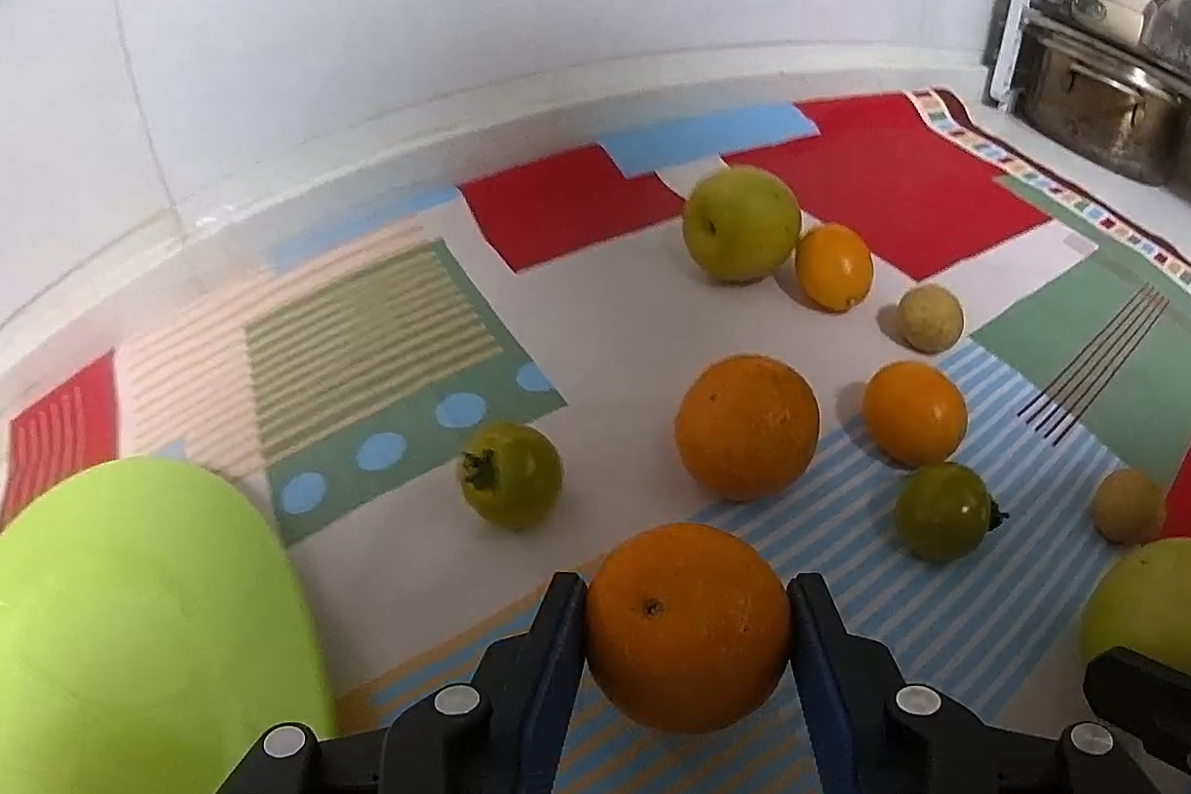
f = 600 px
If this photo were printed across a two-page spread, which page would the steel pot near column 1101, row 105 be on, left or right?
right
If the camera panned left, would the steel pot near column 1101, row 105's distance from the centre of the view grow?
yes
